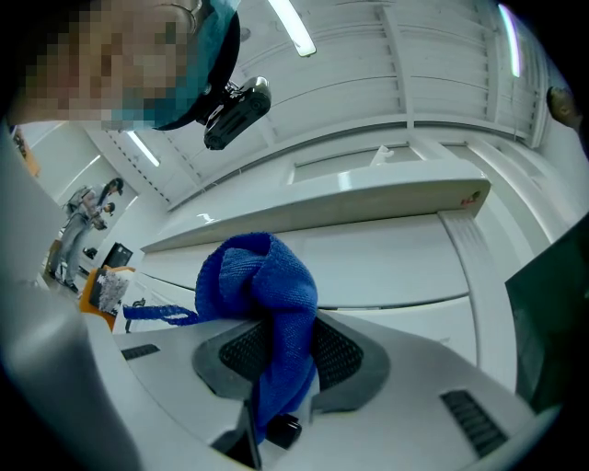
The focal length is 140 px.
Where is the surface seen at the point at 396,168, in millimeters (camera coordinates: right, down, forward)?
(111, -79, 123)

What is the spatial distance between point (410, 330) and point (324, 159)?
216.1 centimetres

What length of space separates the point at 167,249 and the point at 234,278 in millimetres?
435

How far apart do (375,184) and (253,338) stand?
0.160 m

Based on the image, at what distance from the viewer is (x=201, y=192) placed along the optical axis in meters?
2.770

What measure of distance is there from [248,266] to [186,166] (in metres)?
3.610

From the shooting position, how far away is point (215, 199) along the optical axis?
2.002 metres

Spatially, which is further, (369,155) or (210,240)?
(369,155)

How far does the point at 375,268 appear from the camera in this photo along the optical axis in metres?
0.117

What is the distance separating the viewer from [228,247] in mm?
99

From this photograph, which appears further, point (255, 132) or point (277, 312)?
point (255, 132)

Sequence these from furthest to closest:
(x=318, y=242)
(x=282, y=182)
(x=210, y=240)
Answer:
(x=282, y=182) → (x=210, y=240) → (x=318, y=242)

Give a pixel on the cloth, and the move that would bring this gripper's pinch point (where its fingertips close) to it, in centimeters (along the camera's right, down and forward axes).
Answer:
(268,295), offset (-1.0, -1.9, -2.5)

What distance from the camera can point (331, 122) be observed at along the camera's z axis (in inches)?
63.72

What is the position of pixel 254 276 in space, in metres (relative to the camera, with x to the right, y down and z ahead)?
(-0.026, 0.023, 0.084)

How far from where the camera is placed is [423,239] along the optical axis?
4.37 inches

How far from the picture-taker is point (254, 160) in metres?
2.126

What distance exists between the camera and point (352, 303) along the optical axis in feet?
0.352
